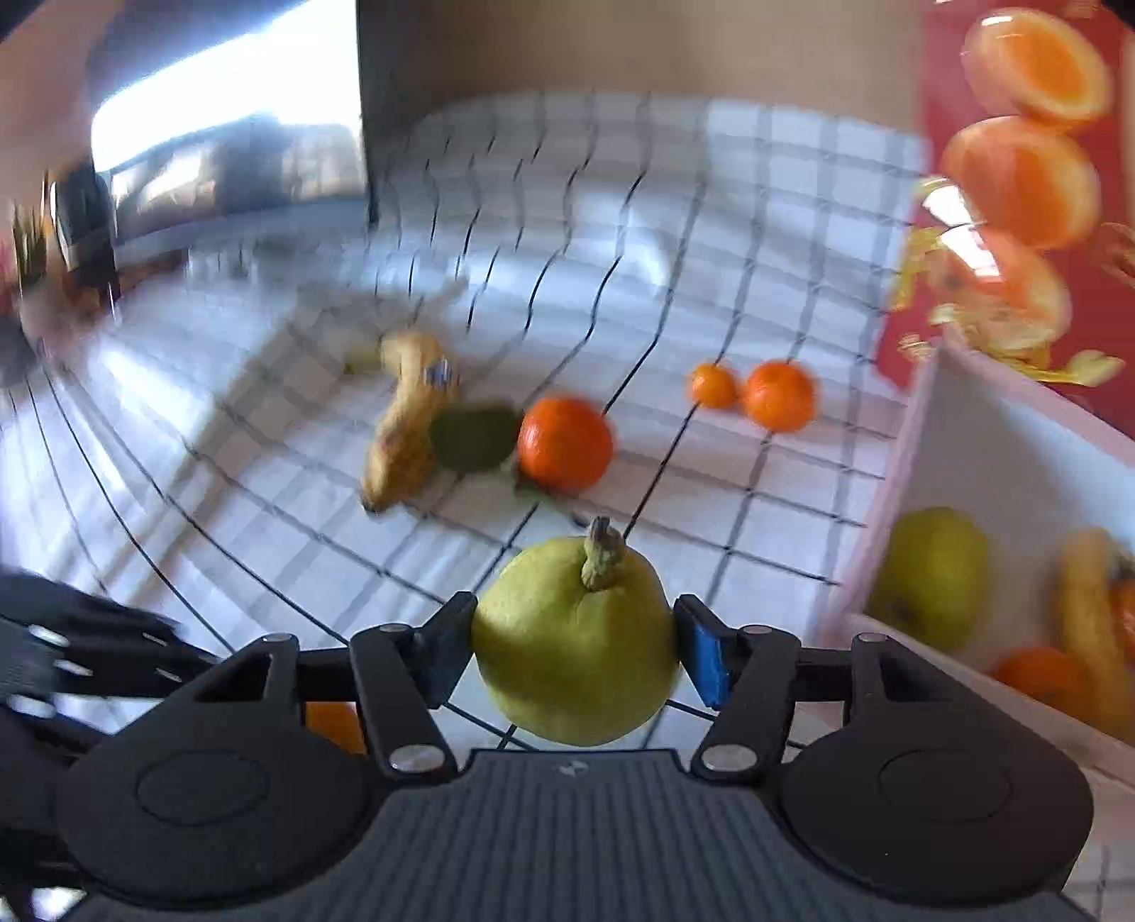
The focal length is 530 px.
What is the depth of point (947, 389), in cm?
23.7
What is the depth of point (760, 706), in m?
0.067
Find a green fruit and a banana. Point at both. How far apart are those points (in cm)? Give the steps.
Green fruit: pixel (573, 632), depth ≈ 11.0 cm
Banana: pixel (399, 459), depth ≈ 25.6 cm
Gap in the image plane ≈ 9.6 cm
Depth gap = 25.6 - 11.0 = 14.6 cm
Distance = √(gap in the image plane² + depth gap²) = √(9.6² + 14.6²) = 17.5 cm
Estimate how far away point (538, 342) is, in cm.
38.2
